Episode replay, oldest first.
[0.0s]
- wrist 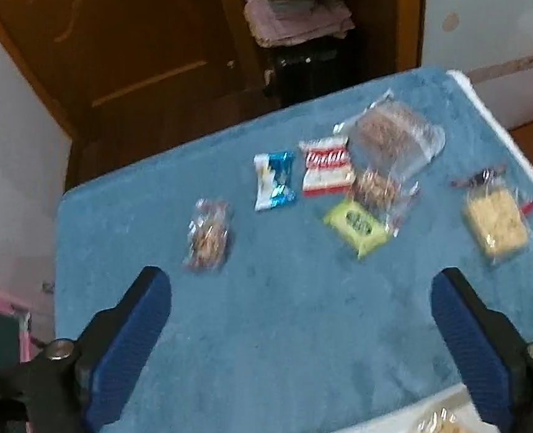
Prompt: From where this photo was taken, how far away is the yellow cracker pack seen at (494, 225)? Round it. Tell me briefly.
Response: Approximately 37 cm.

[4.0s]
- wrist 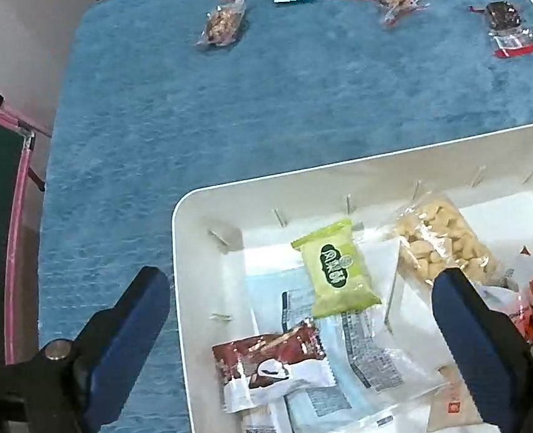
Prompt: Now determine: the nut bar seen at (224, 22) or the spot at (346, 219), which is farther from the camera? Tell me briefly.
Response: The nut bar seen at (224, 22) lies farther out.

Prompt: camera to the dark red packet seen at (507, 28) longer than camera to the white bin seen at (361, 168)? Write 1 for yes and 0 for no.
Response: 1

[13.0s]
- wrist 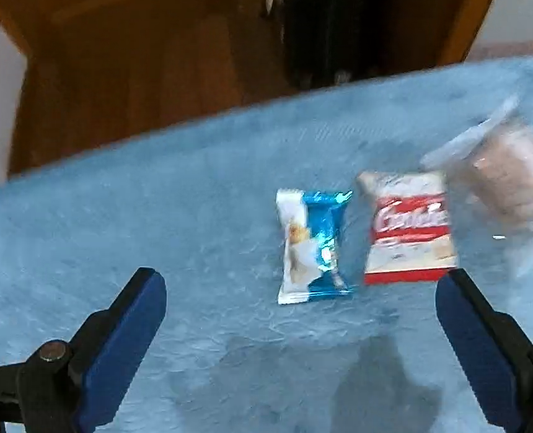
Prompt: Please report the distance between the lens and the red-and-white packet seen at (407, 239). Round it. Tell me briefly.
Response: 26 cm or so.

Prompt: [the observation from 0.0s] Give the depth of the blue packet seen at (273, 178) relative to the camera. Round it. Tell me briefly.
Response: It's 49 cm away.

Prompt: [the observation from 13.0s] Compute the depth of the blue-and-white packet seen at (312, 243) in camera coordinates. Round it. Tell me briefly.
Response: That's 26 cm.

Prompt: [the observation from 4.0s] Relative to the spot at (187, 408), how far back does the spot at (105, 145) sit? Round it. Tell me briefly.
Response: 11 cm farther.

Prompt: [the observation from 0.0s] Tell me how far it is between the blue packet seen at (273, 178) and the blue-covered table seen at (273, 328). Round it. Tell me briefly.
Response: That's roughly 19 cm.

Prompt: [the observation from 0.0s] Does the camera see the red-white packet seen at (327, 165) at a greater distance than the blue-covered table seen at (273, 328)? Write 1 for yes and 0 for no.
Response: 1

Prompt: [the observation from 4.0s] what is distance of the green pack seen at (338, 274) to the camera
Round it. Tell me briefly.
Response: That's 27 cm.

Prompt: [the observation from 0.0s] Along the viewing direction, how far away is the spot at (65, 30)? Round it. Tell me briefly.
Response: The camera is 117 cm from the spot at (65, 30).

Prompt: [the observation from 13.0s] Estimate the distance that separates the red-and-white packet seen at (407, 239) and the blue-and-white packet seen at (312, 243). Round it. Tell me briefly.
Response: ~7 cm

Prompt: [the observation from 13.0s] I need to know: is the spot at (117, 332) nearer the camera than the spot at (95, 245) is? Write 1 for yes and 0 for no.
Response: 1

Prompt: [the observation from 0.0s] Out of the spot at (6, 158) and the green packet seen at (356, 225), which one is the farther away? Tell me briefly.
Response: The spot at (6, 158), it's more distant.

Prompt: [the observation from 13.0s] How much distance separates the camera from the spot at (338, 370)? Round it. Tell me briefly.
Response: 25 cm or so.

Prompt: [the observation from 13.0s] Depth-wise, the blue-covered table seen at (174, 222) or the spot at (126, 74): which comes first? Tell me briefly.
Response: The blue-covered table seen at (174, 222) sits closer.

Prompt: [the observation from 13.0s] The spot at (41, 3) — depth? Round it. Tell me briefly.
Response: Looks like 98 cm.

